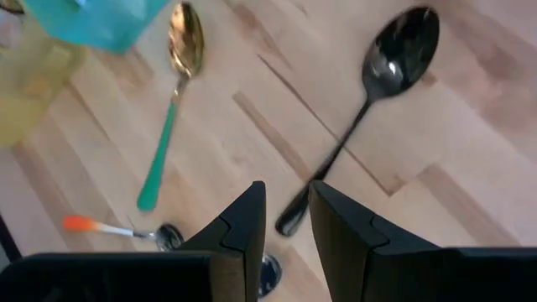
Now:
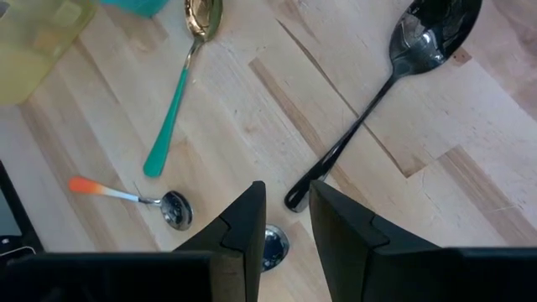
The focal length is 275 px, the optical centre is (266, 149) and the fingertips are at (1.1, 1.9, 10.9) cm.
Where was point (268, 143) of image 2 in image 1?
[255, 170]
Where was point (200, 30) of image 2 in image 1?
[185, 69]
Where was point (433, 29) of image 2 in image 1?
[397, 61]
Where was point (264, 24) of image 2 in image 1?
[245, 59]
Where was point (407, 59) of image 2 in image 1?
[379, 85]
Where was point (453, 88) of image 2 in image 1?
[425, 109]
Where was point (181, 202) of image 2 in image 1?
[175, 235]
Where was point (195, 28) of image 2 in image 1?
[180, 68]
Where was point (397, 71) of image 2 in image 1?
[371, 96]
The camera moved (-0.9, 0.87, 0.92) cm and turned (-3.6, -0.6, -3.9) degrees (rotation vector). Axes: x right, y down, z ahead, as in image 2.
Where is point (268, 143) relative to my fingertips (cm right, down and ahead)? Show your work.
Same point in image 1: (255, 170)
Lens distortion: small, but there's too little parallax to triangulate reliably
Depth ≈ 23.7 cm
Right of the camera = (x - centre x) × depth / focal length = (268 - 266) × 23.7 / 275 = 0.2 cm
Down from the camera = (y - centre y) × depth / focal length = (143 - 149) × 23.7 / 275 = -0.5 cm
Offset = (right, down, depth) - fingertips = (0.2, -0.5, 23.7) - (1.1, 1.9, 10.9) = (-0.9, -2.4, 12.8) cm
Would closing now pinch that exact spot? no
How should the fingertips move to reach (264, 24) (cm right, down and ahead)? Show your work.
Same point in image 1: (245, 59)
Lens distortion: small
Corrected for the turn = (245, 59) rotated by (3.6, 0.6, 3.9) degrees = (254, 38)
Shift in y = 38 - 24 = 14 px
Pixels from centre = 38 - 149 = -111 px
Depth = (focal length × move down - pixels from centre × move ahead) / shift = (275 × 0.87 - (-111) × 0.92) / 14 = (239.25 - (-102.12)) / 14 = 341.37 / 14 = 24.4 cm
Right of the camera = (x - centre x) × depth / focal length = (264 - 266) × 24.4 / 275 = -0.2 cm
Down from the camera = (y - centre y) × depth / focal length = (24 - 149) × 24.4 / 275 = -11.1 cm
Offset = (right, down, depth) - fingertips = (-0.2, -11.1, 24.4) - (1.1, 1.9, 10.9) = (-1.3, -13.0, 13.5) cm
Would closing now pinch that exact spot? no
